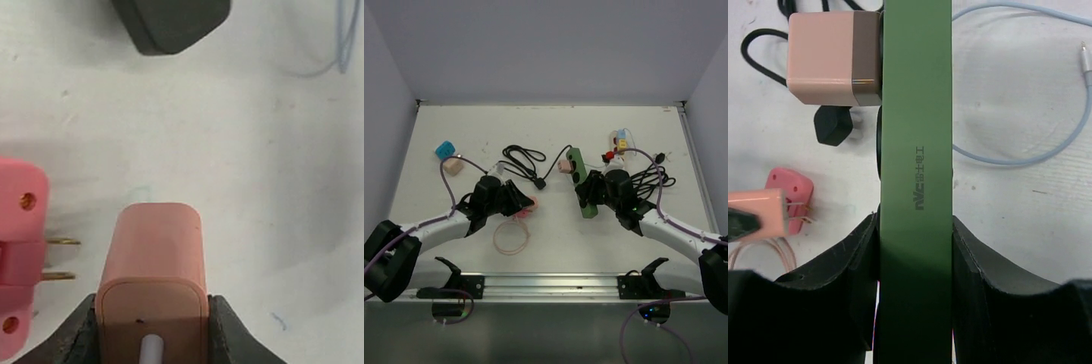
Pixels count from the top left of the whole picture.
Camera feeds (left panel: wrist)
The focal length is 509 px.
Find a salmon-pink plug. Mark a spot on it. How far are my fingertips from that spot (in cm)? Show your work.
Where the fingertips would meet: pixel (159, 301), depth ≈ 14.8 cm
Salmon-pink plug: pixel (154, 291), depth ≈ 11.8 cm
Ahead = object depth − fingertip depth = 11.8 − 14.8 = -3.0 cm
Right of the fingertips ≈ 0.0 cm
Down from the fingertips ≈ -0.7 cm
Straight-line distance = √(ahead² + right² + down²) = √((-3.0)² + 0.0² + (-0.7)²) = 3.1 cm
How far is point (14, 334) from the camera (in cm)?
16.3
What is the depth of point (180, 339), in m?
0.122
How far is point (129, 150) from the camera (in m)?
0.205
